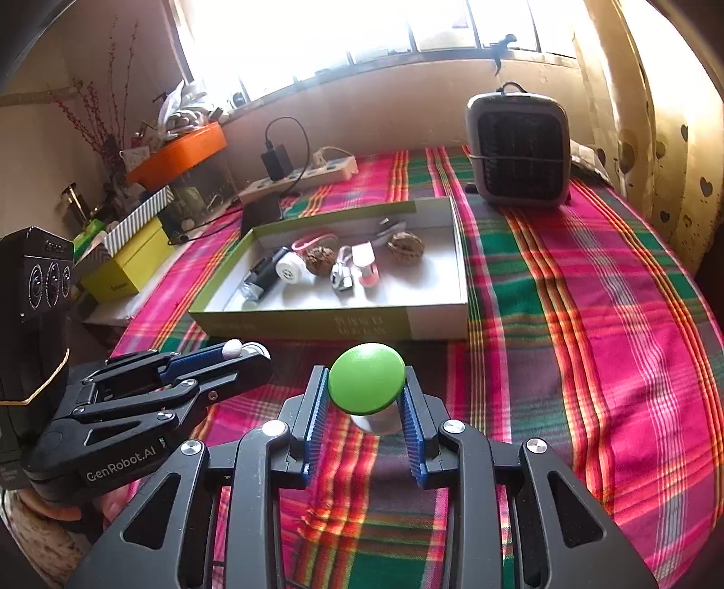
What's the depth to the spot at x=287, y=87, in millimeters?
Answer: approx. 484mm
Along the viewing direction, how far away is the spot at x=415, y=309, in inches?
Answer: approx. 6.5in
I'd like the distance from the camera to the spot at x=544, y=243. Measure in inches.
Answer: approx. 8.8in
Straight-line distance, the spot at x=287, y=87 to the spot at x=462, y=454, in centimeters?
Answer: approx. 71.2cm
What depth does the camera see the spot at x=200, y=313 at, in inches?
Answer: approx. 8.8in
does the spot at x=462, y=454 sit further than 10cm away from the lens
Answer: no
